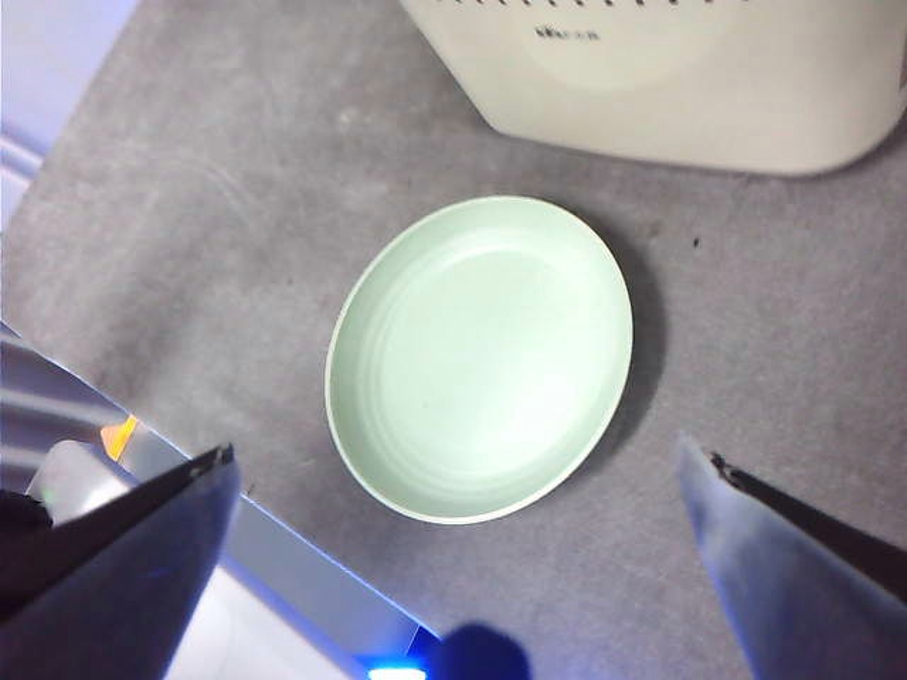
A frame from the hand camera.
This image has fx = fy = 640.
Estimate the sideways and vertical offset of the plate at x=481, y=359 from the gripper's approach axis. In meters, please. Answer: 0.010 m right, 0.080 m down
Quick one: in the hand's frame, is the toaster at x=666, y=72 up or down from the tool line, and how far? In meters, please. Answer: 0.079 m up
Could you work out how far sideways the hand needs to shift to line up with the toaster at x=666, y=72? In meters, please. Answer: 0.090 m right
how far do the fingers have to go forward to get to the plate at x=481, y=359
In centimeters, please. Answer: about 24.1 cm
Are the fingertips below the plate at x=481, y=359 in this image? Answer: yes
